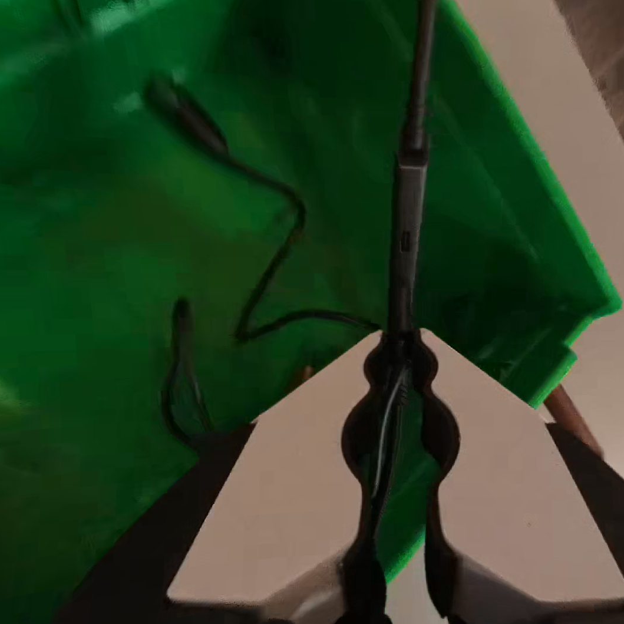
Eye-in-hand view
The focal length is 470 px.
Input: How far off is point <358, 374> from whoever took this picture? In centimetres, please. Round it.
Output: 11
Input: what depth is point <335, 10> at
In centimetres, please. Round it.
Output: 22
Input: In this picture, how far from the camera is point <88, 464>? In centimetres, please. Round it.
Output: 22
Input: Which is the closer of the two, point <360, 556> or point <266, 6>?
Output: point <360, 556>
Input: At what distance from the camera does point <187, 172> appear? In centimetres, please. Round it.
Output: 25
